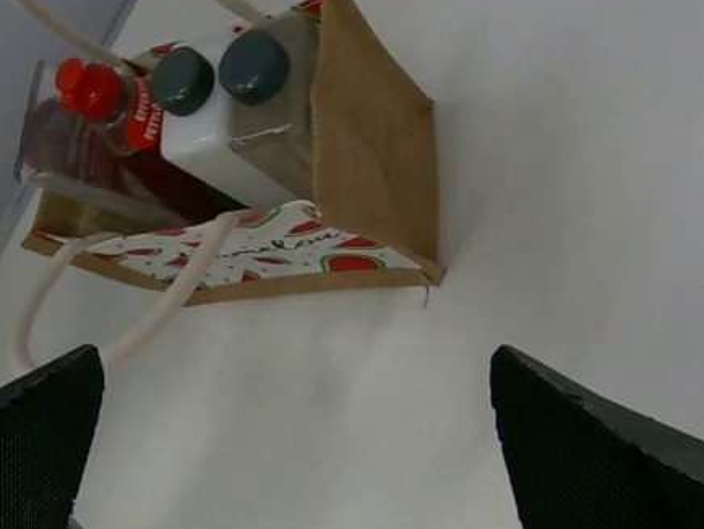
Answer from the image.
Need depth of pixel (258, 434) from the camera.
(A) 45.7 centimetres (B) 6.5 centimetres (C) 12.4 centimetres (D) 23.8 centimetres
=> A
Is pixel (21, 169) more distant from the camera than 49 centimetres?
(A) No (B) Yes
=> A
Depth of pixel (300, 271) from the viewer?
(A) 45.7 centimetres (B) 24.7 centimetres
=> A
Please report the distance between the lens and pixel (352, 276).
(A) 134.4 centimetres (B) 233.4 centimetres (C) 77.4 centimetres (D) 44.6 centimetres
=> D
